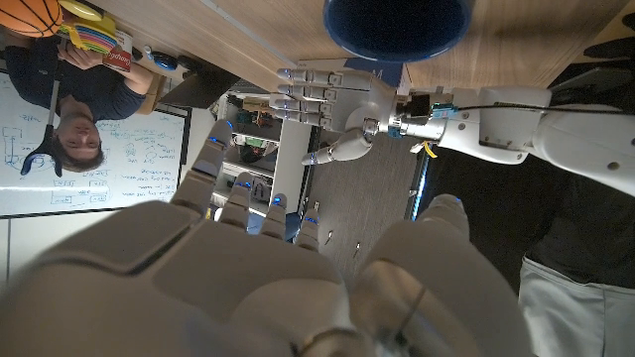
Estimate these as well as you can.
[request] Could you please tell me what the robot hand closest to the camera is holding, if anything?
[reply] Nothing, it appears empty.
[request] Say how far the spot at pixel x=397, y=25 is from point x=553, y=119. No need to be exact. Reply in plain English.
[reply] Estimated: 0.21 meters.
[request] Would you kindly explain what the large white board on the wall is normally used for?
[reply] It is normally used for writing and drawing notes or diagrams with markers.
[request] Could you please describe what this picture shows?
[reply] An upside-down view of a room shows two pale robot hands near a wooden table with a blue round container and a basketball on it, with a man in a dark shirt in front of a whiteboard.
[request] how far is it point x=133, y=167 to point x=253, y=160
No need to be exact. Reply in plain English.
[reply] It's about 0.92 meters.
